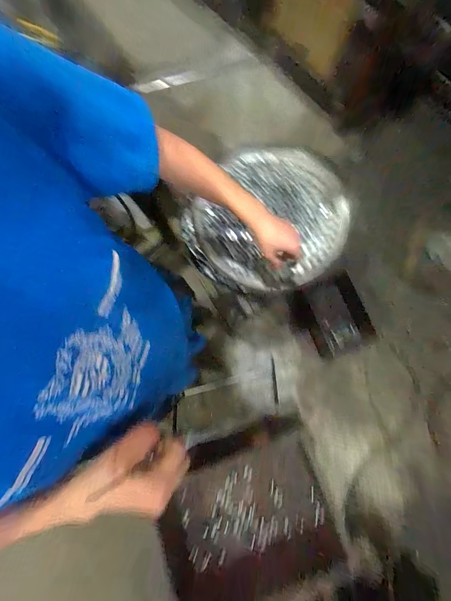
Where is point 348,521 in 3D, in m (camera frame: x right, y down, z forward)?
(0.507, 0.892, 1.189)

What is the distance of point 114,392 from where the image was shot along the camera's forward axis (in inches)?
11.03

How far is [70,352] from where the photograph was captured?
0.733ft

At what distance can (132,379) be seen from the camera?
1.010 ft

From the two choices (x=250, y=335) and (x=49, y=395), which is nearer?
(x=49, y=395)

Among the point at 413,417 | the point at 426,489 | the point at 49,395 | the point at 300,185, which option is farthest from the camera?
the point at 413,417

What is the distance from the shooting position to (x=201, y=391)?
3.794 ft

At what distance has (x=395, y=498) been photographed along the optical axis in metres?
1.16

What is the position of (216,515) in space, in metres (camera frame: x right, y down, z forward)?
(-0.021, 0.479, 0.653)

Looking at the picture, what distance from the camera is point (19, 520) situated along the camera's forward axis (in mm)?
280

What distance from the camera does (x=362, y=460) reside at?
4.172ft

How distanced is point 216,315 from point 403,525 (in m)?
1.09

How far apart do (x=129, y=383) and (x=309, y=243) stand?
49.6 centimetres

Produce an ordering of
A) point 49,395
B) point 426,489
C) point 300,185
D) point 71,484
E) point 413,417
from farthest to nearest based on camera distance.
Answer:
point 413,417 > point 426,489 > point 300,185 > point 71,484 > point 49,395

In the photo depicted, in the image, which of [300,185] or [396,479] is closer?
[300,185]

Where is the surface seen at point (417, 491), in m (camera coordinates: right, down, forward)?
(0.779, 0.756, 1.156)

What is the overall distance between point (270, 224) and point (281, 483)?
599 millimetres

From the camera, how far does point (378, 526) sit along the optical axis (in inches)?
44.72

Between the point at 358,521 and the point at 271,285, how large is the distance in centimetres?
116.3

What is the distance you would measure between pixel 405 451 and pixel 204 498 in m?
1.05

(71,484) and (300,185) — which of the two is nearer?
(71,484)

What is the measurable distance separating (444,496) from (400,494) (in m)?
0.16

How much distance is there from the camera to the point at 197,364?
50.37 inches
